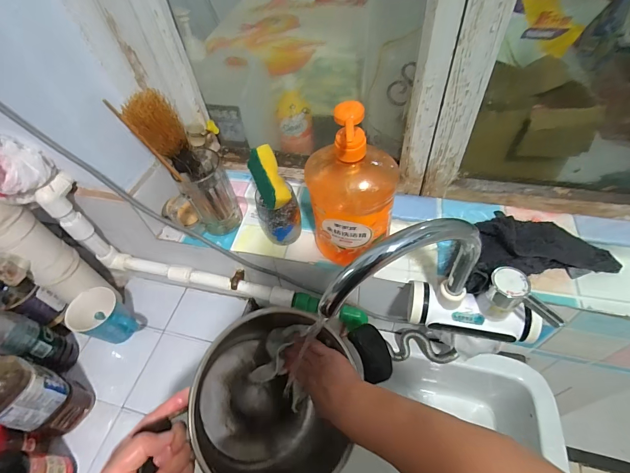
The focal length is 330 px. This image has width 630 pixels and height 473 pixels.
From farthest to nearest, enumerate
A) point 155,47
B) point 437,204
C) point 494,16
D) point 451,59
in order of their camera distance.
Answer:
point 437,204 → point 155,47 → point 451,59 → point 494,16

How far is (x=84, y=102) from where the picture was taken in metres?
0.472

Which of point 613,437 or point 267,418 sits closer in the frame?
point 267,418

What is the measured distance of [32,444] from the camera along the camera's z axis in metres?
0.537

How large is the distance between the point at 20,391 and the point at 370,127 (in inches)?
29.41

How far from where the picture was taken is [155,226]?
23.96 inches

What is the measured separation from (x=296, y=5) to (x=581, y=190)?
0.855m

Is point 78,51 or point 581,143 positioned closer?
point 78,51

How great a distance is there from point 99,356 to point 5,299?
205 millimetres

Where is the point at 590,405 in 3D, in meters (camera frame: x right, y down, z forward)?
(0.928, 0.570, 1.126)

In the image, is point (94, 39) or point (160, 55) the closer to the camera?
point (94, 39)

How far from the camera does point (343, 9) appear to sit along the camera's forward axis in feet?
2.917

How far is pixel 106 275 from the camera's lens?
0.784m

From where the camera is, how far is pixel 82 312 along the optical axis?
61.5 cm

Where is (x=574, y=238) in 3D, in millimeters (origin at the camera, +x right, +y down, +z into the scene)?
(388, 3, 500)

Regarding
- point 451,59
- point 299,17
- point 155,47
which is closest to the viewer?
point 451,59

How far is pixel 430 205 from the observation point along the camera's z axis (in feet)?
1.872

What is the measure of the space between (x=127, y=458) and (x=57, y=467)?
0.367 meters

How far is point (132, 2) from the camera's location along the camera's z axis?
1.431ft

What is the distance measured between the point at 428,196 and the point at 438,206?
0.092ft

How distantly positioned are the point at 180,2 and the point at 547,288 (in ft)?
3.607

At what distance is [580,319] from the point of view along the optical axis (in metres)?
0.491

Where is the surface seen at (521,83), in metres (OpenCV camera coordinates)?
(0.358, -0.267, 0.581)
